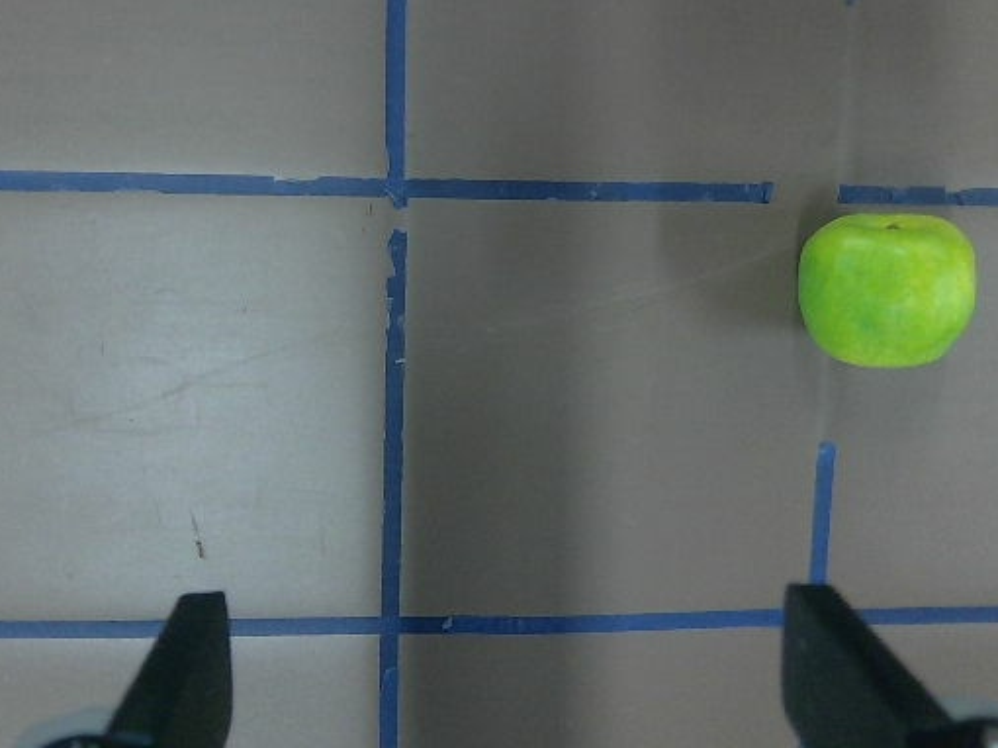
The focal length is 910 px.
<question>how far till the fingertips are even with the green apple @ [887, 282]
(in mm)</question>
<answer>263 millimetres</answer>
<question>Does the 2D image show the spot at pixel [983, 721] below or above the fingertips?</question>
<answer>below</answer>
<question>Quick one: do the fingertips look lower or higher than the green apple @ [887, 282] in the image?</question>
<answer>lower</answer>
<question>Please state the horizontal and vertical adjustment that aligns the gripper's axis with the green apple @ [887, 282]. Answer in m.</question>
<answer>right: 0.196 metres; up: 0.028 metres</answer>
